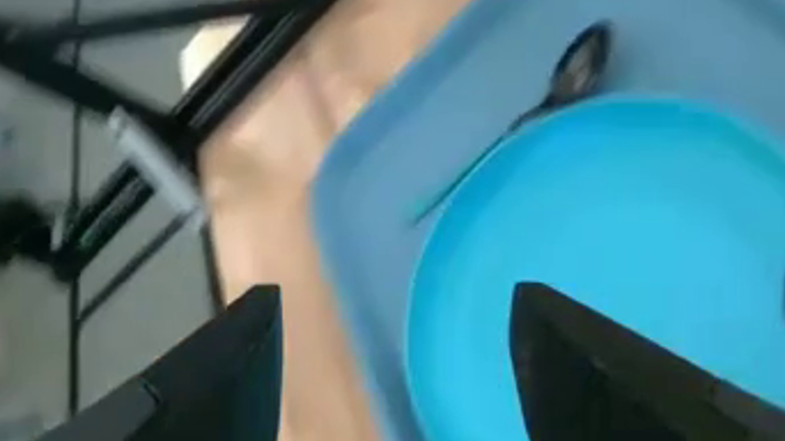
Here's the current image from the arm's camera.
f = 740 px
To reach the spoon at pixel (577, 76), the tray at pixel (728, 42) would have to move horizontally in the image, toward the left.
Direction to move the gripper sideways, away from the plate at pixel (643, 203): left.
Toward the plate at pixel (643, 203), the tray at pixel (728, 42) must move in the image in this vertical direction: down.
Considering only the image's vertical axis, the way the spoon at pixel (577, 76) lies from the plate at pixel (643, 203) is up.
